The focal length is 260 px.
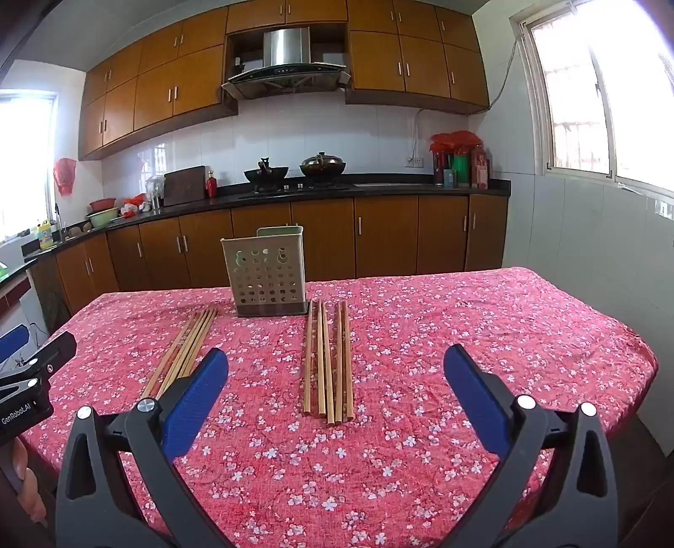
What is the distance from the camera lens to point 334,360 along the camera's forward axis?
336mm

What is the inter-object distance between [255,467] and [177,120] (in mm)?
2253

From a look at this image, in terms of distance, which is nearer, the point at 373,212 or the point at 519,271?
the point at 519,271

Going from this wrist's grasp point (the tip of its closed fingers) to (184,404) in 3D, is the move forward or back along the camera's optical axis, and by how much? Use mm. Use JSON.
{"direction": "back", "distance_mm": 62}

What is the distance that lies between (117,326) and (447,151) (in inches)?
89.86

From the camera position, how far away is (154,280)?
161.1cm

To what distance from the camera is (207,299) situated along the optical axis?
513 mm

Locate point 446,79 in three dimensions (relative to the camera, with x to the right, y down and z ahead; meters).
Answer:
(0.844, -1.496, 1.448)

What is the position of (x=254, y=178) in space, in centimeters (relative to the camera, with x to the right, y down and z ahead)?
(-56.0, -65.5, 163.7)

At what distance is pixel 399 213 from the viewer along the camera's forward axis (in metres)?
1.600

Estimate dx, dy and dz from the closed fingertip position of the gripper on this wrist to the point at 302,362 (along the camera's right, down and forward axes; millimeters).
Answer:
(-46, 82, 203)

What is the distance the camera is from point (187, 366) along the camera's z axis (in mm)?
307

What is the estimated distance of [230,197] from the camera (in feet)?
5.699

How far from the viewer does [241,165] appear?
1.937 meters

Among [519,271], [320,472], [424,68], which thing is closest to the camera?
[320,472]

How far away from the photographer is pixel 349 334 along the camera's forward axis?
0.385m

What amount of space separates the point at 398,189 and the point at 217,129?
158.9 cm

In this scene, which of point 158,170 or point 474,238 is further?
point 158,170

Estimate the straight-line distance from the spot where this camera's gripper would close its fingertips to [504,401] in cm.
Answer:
8.5

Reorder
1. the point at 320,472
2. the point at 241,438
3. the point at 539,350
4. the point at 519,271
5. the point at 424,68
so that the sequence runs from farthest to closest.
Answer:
the point at 424,68, the point at 519,271, the point at 539,350, the point at 241,438, the point at 320,472

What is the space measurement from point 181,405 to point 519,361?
381mm

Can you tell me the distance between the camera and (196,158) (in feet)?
6.140

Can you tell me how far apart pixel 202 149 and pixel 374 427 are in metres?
2.362

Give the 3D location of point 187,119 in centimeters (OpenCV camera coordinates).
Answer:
(-119.5, -123.9, 155.7)

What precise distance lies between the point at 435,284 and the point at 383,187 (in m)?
1.234

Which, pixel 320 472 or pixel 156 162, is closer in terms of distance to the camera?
pixel 320 472

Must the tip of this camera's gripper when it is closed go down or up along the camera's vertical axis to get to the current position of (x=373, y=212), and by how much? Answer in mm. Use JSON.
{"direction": "up", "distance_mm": 421}
